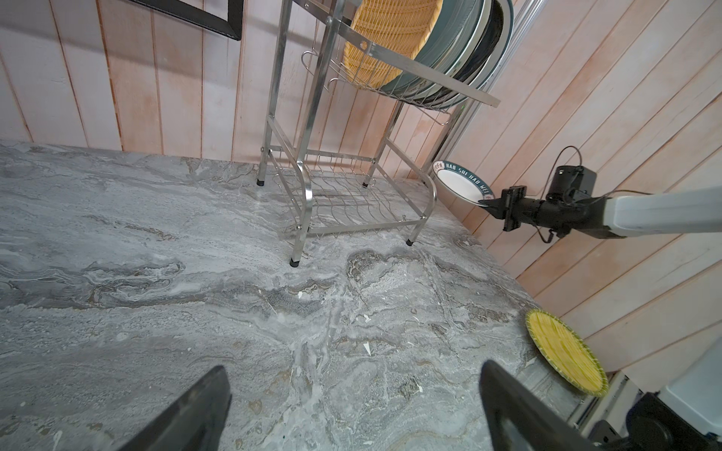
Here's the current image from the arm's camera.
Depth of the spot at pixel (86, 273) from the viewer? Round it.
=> Its depth is about 32 cm.
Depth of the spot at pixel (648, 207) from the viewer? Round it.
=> Its depth is about 38 cm.
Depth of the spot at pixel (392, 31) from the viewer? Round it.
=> Its depth is about 38 cm.
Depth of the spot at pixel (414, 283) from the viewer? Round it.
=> Its depth is about 53 cm.
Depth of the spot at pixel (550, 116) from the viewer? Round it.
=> Its depth is about 69 cm.
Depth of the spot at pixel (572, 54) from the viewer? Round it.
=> Its depth is about 65 cm.
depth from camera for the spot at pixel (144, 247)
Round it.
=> It's 37 cm away.
